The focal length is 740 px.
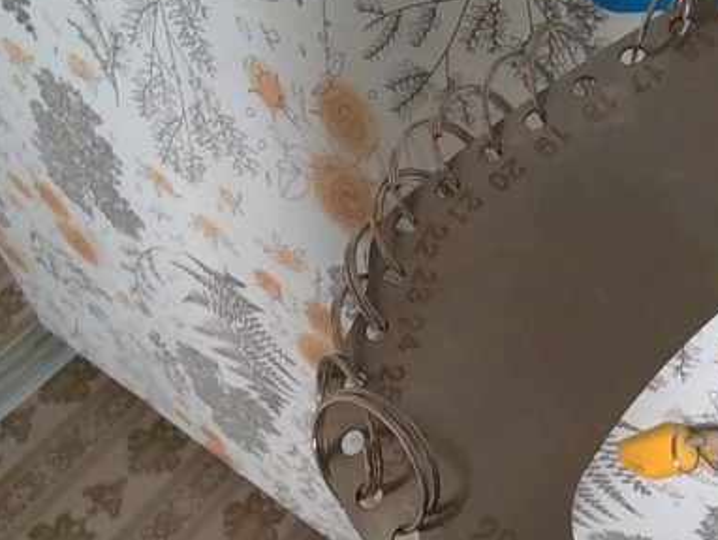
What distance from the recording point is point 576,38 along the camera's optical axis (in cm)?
19.0

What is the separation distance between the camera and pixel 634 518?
0.325m

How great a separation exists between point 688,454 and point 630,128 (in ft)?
0.564

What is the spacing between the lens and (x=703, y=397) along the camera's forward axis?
0.243 m

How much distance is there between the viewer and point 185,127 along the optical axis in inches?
13.78

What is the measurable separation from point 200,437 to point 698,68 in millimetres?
676

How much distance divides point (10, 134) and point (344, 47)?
33.0 centimetres

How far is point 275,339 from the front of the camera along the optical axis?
45.4cm

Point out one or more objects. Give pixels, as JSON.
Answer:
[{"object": "keyring", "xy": [656, 450]}]

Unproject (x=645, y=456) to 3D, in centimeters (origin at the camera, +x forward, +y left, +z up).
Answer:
(28.3, -11.7, -7.6)

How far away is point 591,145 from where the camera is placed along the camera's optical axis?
143 mm

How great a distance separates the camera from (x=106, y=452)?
2.765 ft

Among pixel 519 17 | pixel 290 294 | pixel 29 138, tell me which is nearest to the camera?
pixel 519 17

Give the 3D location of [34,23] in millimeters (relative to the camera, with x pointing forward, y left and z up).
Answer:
(377, 152, 116)

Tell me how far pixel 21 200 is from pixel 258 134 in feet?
1.096

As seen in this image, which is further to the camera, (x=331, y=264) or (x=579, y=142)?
(x=331, y=264)

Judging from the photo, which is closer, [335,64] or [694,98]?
[694,98]

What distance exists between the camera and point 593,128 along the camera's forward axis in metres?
0.144
